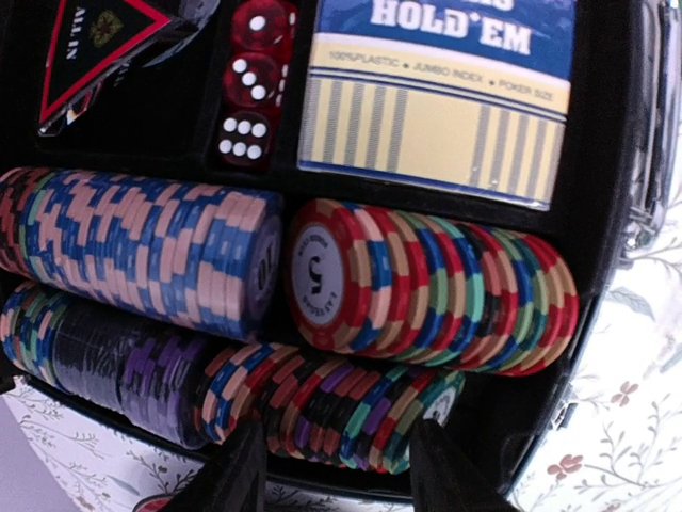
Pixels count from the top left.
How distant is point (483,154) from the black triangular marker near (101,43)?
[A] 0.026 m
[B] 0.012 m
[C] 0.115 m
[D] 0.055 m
[C] 0.115 m
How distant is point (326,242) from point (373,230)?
0.012 m
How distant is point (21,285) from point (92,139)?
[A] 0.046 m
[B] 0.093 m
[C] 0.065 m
[C] 0.065 m
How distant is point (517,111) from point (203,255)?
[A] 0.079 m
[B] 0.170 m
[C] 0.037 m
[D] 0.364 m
[A] 0.079 m
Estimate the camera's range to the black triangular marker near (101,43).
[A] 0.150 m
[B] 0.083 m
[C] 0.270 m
[B] 0.083 m
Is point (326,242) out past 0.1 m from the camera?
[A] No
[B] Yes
[A] No
